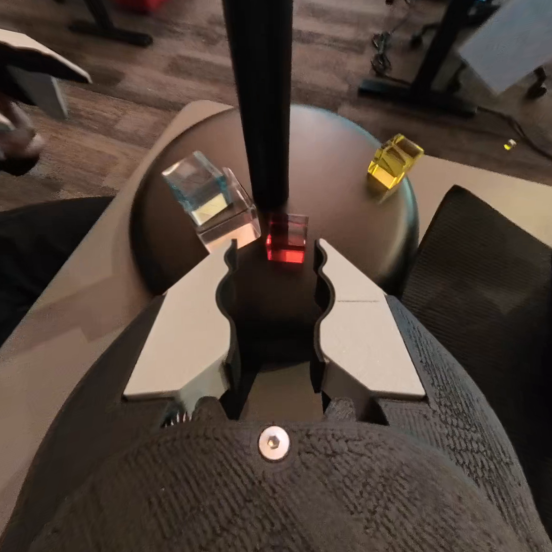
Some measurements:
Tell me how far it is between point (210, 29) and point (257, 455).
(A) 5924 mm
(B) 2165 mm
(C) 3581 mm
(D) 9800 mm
(B) 2165 mm
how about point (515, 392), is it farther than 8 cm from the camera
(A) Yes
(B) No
(A) Yes
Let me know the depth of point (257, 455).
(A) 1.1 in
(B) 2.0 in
(B) 2.0 in
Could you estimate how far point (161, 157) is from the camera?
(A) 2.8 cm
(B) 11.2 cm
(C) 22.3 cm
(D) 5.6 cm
(C) 22.3 cm
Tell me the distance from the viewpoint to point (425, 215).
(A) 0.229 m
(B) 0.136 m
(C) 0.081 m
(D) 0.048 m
(A) 0.229 m
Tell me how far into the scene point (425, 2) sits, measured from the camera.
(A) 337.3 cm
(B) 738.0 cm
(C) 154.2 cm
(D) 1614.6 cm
(C) 154.2 cm
